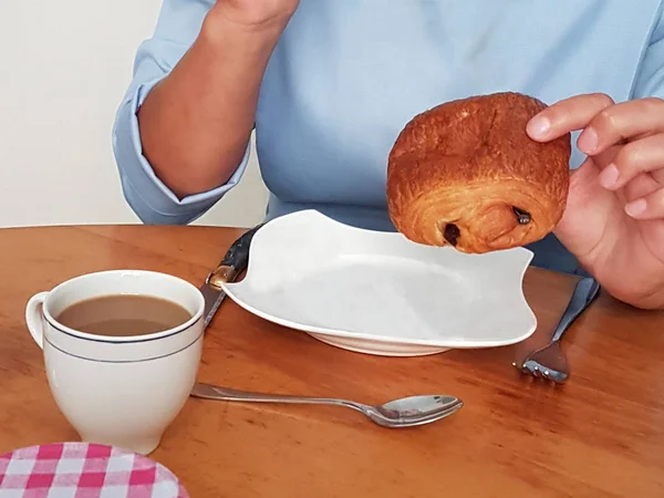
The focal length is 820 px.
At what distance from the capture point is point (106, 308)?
565 millimetres

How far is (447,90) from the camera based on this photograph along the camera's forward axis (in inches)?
39.6

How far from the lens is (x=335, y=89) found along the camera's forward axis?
1032 millimetres

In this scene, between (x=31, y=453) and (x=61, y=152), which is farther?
(x=61, y=152)

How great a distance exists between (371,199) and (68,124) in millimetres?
913

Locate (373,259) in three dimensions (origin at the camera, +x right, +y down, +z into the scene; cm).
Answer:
(4, 1, 89)

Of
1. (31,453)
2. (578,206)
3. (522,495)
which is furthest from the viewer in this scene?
(578,206)

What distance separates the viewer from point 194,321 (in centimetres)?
53

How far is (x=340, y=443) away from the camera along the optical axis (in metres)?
0.58

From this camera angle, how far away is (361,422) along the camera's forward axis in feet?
1.99

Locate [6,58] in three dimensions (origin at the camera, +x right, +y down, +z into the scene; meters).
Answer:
(-0.65, -0.38, 1.63)

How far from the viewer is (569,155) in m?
0.75

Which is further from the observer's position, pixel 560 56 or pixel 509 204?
pixel 560 56

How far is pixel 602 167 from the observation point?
33.8 inches

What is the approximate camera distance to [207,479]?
529 millimetres

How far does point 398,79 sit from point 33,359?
1.87 feet

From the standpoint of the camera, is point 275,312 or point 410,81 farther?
point 410,81

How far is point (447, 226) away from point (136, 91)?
1.54ft

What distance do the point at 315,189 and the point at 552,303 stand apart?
36cm

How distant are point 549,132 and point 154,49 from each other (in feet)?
1.85

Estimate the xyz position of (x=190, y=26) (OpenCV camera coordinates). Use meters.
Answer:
(-0.18, -0.28, 1.05)

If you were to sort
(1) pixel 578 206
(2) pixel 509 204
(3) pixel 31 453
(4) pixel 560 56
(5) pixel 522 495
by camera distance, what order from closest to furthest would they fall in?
(3) pixel 31 453, (5) pixel 522 495, (2) pixel 509 204, (1) pixel 578 206, (4) pixel 560 56

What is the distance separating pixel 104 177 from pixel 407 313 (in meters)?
1.18
